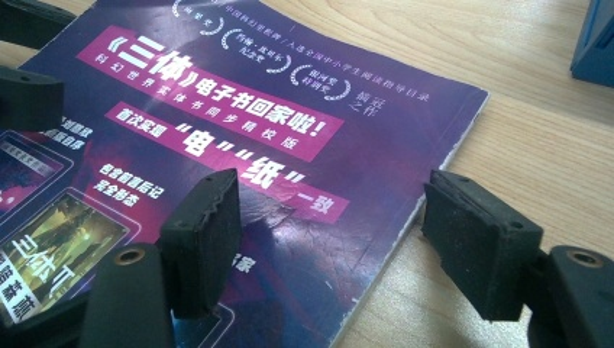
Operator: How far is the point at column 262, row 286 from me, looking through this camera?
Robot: 8.6 cm.
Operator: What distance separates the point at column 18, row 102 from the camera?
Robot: 11.7 cm.
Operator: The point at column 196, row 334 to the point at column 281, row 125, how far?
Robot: 7.9 cm.
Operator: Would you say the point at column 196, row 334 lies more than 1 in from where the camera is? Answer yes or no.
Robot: Yes.
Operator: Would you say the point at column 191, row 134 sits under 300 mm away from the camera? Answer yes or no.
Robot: Yes.
